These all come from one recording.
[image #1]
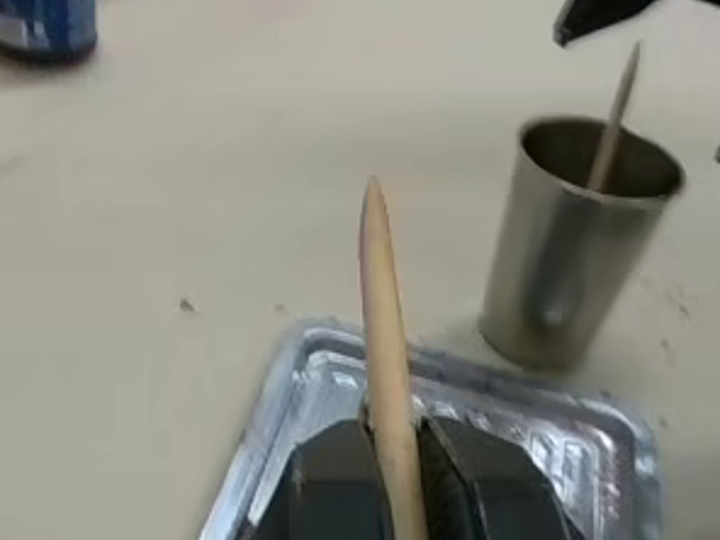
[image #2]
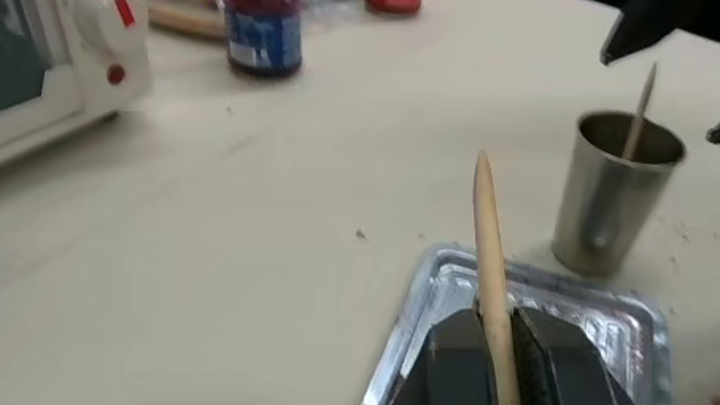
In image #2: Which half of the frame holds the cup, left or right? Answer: right
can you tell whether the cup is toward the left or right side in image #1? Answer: right
